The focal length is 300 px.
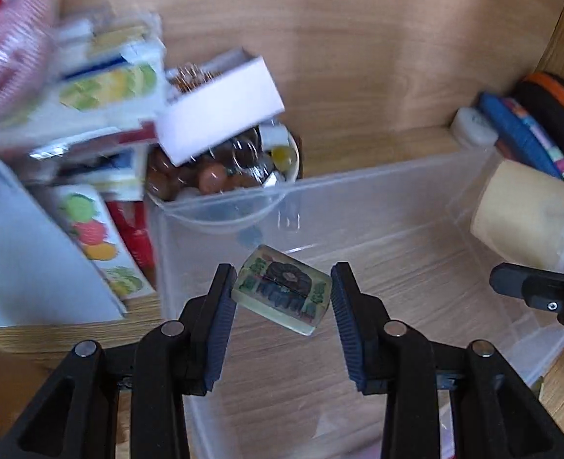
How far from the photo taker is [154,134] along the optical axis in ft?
0.395

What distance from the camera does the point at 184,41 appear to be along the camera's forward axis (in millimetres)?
169

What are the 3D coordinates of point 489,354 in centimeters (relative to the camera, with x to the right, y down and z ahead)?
(5.7, 3.7, 6.4)

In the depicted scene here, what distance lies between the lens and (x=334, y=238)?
22.7 cm

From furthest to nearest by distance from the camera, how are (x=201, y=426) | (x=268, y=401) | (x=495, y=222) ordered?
(x=268, y=401)
(x=495, y=222)
(x=201, y=426)

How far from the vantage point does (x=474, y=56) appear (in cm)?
24.8

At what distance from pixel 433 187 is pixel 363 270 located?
3.36 inches

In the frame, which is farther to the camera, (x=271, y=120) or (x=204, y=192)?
(x=271, y=120)

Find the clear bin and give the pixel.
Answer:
(383,193)

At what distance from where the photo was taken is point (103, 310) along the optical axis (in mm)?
168

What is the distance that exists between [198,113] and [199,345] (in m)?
0.118

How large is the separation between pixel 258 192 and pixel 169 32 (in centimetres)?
12.7

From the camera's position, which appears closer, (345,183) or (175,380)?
(175,380)

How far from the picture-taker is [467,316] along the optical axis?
20.2cm

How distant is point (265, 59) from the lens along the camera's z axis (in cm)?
20.1

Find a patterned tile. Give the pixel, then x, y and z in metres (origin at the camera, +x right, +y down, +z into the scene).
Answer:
[281, 289], at (0.000, 0.023, 0.112)

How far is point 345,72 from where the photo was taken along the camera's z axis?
0.232 metres

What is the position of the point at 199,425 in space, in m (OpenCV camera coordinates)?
(-0.031, 0.076, 0.094)

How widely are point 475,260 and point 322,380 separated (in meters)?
0.172
